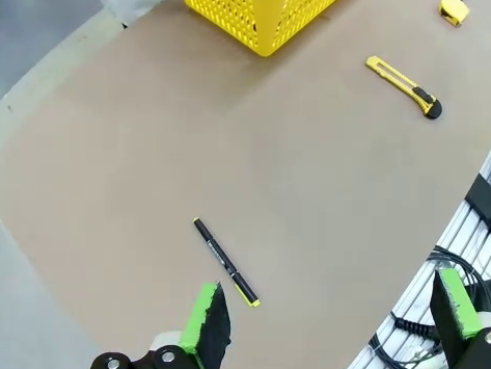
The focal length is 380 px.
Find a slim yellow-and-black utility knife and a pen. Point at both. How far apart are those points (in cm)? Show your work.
Slim yellow-and-black utility knife: at (430, 104), depth ≈ 56.5 cm
Pen: at (247, 293), depth ≈ 44.1 cm
Difference across the image ≈ 37.1 cm
Depth difference = 56.5 − 44.1 = 12.4 cm
Straight-line distance = √(difference across the image² + depth difference²) = √(37.1² + 12.4²) = 39.1 cm
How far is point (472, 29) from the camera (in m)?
0.657
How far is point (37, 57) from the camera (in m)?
1.490
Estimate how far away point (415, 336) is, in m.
0.578
